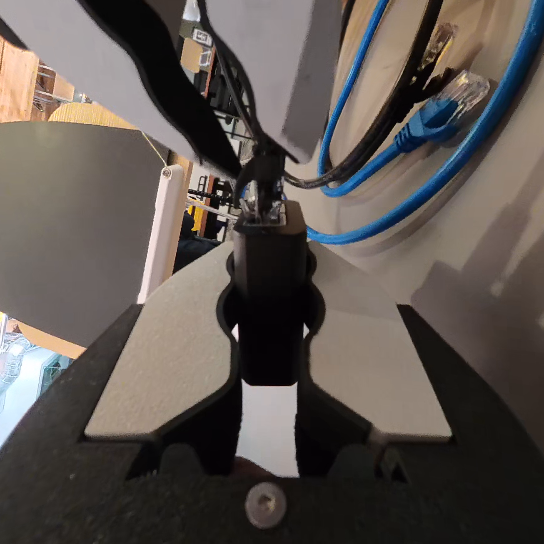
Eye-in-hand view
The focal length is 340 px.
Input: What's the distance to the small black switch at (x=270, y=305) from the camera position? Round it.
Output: 10 centimeters.
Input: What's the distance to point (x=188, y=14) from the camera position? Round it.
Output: 229 centimeters.
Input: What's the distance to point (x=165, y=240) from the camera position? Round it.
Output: 41 centimeters.
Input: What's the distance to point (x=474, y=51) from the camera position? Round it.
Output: 13 centimeters.
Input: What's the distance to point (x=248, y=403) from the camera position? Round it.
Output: 37 centimeters.
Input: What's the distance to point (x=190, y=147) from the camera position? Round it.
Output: 9 centimeters.
